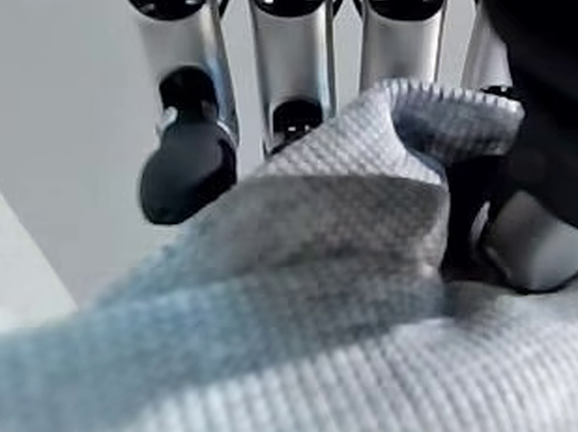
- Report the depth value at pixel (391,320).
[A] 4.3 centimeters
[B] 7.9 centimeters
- [B]
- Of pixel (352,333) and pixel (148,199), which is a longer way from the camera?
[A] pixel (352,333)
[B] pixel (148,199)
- [B]
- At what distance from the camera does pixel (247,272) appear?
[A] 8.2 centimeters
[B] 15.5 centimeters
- [A]
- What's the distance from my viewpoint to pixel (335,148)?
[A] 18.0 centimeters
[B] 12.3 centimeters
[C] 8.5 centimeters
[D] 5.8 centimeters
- [C]
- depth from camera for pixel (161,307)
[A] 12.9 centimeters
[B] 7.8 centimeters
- [B]
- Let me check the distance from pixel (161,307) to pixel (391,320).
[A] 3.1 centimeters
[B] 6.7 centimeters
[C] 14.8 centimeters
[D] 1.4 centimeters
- [A]
